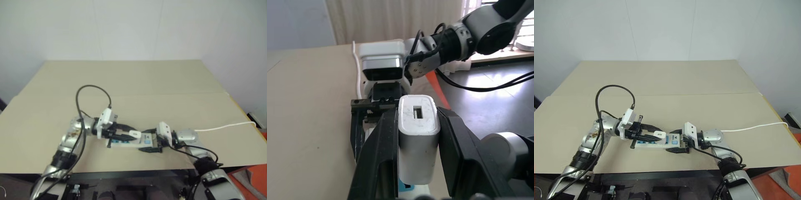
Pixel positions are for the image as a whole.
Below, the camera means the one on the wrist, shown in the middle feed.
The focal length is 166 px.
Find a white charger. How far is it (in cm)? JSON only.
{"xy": [418, 133], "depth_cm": 8.2}
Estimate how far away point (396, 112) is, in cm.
9.2
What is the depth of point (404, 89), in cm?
22.4
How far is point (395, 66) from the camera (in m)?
0.16
